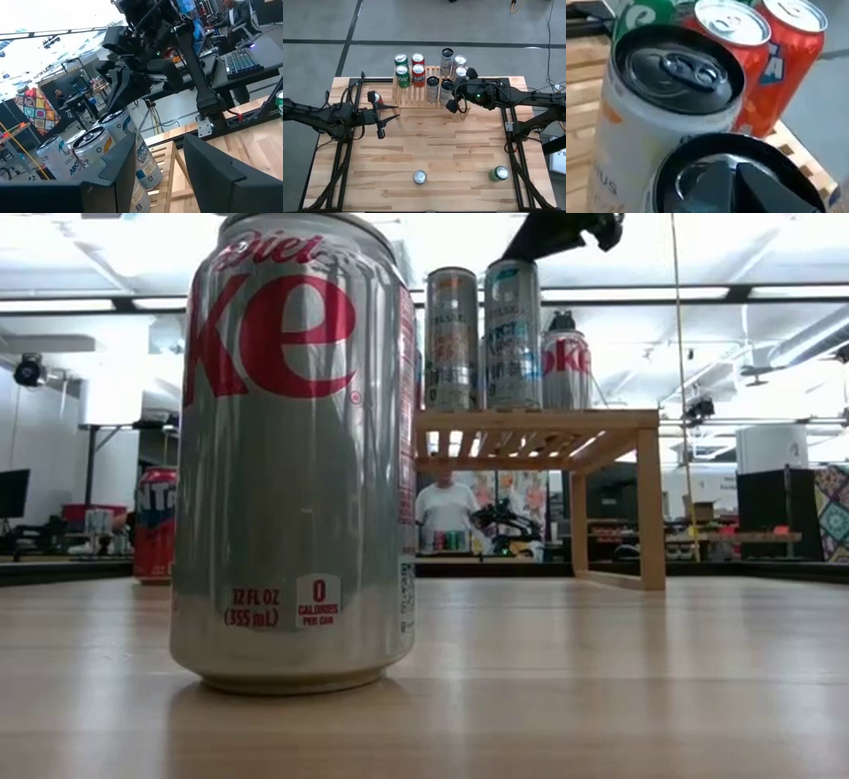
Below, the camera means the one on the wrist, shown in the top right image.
depth at the black-topped can near column 682, row 169: 0.117 m
estimated depth of the point at column 728, row 17: 0.260 m
farther of the point at column 624, row 89 and the point at column 763, row 84: the point at column 763, row 84
the point at column 687, row 78 camera range: 0.148 m
dist the black-topped can near column 682, row 169 to the point at column 763, row 84: 0.200 m
the point at column 843, row 20 z-depth: 3.173 m
deeper of the point at column 726, row 110 and the point at column 822, row 93: the point at column 822, row 93
